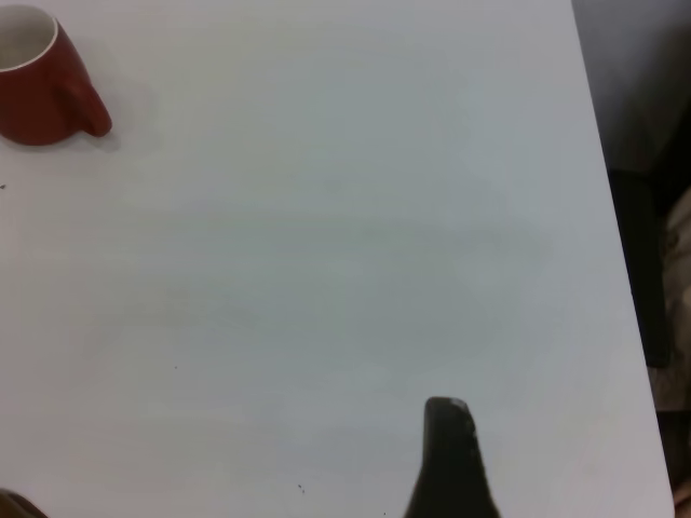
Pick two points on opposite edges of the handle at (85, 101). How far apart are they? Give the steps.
True size ≈ 5.5 cm
Edge pixels: (72, 76), (102, 135)
Apparent size = √((102 - 72)² + (135 - 76)²) = 66 px
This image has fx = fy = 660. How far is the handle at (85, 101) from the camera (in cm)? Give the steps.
Distance from the camera = focal length × true size / apparent size = 660 × 5.5 / 66 = 55.0 cm
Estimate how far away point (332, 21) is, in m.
0.67
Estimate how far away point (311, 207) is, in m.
0.55
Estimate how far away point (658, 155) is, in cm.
104.0
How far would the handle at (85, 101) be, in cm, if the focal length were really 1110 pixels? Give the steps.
Distance from the camera = focal length × true size / apparent size = 1110 × 5.5 / 66 = 92.5 cm
